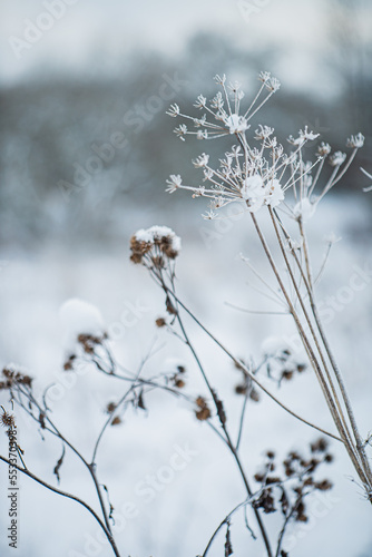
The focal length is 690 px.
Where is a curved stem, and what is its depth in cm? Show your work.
Pixel: (250, 372)
Edge pixels: (169, 292), (341, 441)
Span in the image = √((341 − 169)² + (441 − 292)²) = 228 px
Real span ≈ 10.0 cm
Depth = focal length × real span ÷ span in the image = 690 × 10.0 ÷ 228 = 30.3 cm
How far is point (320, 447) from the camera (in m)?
0.397
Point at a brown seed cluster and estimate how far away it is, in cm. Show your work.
Pixel: (299, 484)
Edge pixels: (264, 511), (326, 441)
Span in the image = √((326 − 264)² + (511 − 441)²) = 94 px
Real span ≈ 5.1 cm
Depth = focal length × real span ÷ span in the image = 690 × 5.1 ÷ 94 = 37.4 cm
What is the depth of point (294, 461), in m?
0.397
